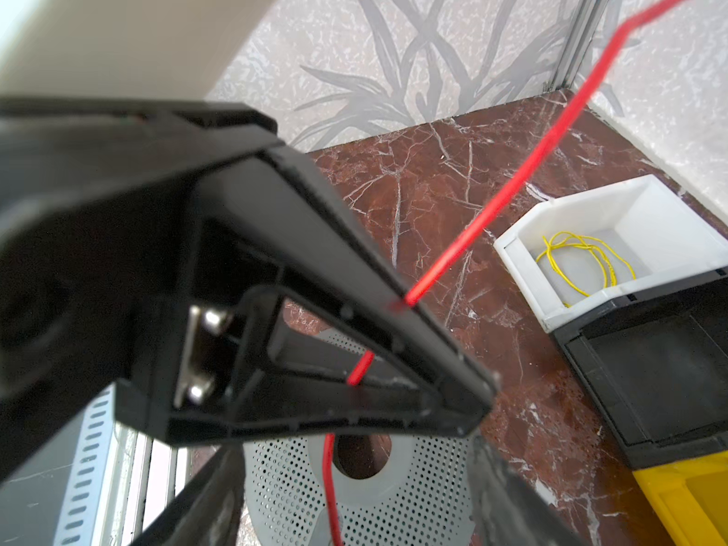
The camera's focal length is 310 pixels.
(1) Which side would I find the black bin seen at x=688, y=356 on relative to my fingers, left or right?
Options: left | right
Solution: right
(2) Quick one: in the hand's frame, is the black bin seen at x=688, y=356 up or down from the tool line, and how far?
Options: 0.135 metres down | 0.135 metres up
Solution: 0.135 metres down
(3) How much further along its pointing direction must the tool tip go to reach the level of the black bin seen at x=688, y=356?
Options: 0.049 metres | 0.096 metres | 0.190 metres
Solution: 0.190 metres
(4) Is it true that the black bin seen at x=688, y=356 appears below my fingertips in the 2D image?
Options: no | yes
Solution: no
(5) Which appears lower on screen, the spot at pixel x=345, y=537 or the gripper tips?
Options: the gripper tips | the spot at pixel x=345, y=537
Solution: the spot at pixel x=345, y=537
